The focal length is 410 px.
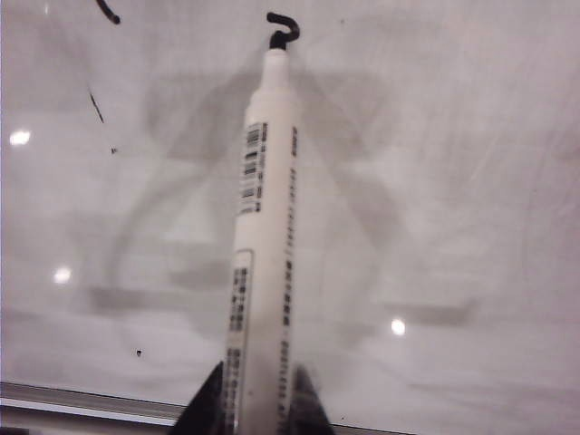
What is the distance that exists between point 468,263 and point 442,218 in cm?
2.9

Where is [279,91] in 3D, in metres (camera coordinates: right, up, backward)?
(-0.004, 0.032, -0.106)

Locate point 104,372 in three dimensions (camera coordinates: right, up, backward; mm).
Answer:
(-115, -95, -250)

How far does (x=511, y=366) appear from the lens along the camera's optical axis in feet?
0.728

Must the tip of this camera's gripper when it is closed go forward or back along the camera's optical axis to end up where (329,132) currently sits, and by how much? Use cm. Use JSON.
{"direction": "forward", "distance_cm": 4.1}

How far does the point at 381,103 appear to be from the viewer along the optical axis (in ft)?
0.426

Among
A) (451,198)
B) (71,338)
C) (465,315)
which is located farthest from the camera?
(71,338)

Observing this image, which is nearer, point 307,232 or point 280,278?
point 280,278

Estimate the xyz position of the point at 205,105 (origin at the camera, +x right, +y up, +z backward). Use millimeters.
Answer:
(-29, 36, -133)

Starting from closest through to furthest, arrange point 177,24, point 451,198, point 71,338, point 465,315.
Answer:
point 177,24 < point 451,198 < point 465,315 < point 71,338

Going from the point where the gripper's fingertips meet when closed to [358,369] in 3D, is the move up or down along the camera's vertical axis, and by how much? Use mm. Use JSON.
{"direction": "down", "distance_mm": 49}

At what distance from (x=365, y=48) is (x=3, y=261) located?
7.15 inches

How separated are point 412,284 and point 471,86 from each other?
0.297ft

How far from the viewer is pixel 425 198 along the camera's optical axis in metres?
0.153

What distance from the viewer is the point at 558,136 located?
0.134 meters

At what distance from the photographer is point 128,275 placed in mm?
190

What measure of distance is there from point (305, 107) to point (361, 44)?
0.025 m

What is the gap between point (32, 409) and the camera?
0.279 metres

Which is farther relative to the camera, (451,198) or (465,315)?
(465,315)

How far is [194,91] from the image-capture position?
13.0cm

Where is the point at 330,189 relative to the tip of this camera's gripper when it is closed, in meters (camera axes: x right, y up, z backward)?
(0.022, 0.047, -0.056)

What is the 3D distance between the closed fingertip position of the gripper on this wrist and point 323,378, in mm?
158

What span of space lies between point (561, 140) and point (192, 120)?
12.1 cm

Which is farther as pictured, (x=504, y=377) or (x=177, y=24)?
(x=504, y=377)

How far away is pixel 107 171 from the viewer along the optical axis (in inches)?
5.98

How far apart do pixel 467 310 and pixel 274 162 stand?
139 millimetres

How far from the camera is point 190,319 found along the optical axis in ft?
0.688
